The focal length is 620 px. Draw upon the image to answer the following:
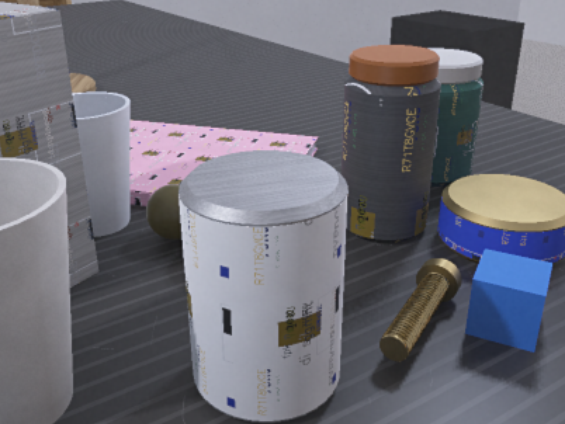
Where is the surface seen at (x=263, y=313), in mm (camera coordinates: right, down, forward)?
(-8, 42, 259)

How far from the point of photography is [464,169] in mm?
523

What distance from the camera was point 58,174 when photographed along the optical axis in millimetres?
271

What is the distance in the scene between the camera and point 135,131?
623mm

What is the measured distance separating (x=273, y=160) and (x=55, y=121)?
14.1cm

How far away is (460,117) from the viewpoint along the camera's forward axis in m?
0.50

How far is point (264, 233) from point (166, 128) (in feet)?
1.36

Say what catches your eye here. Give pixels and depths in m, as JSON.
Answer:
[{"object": "bolt", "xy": [420, 306], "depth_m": 0.342}, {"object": "can", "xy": [506, 218], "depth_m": 0.399}]

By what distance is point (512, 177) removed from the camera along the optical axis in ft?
1.50

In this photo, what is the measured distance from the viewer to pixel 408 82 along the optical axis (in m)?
0.39

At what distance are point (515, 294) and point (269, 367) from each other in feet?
0.46

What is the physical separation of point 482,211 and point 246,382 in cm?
21.0

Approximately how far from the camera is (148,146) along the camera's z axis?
0.58m

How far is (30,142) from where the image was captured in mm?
337

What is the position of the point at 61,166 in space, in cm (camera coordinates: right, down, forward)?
(-13.0, -2.7, 35.8)
